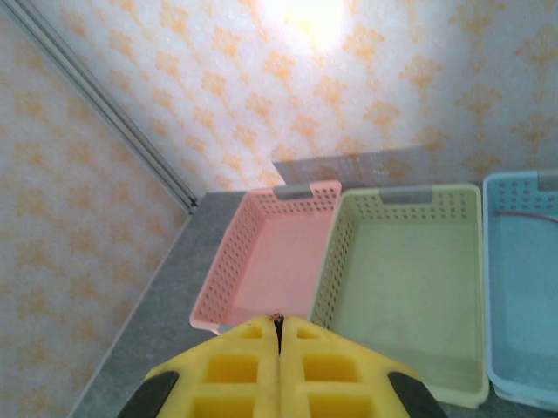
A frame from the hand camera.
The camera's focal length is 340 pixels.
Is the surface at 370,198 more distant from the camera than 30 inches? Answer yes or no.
no
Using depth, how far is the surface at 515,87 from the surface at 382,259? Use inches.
12.3
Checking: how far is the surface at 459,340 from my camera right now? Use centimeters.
43.8
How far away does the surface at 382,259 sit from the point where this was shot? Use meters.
0.562
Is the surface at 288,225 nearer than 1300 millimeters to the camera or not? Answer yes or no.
yes
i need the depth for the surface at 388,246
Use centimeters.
57.2
